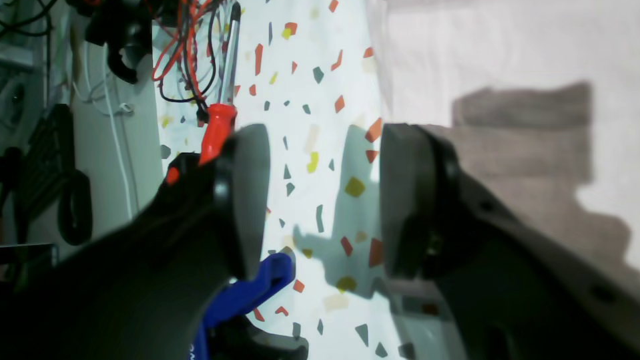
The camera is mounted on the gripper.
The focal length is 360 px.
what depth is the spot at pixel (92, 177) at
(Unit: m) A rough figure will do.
Depth: 0.54 m.
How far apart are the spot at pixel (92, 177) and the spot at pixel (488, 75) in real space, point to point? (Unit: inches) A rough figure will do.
The distance is about 22 in.
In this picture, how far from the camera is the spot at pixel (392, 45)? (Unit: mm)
Somewhere near 166 mm.
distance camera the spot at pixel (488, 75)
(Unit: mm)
Roughly 132 mm from the viewpoint.
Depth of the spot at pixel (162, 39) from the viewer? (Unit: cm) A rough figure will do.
It's roughly 37 cm from the lens.
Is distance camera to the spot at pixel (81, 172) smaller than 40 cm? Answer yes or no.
no
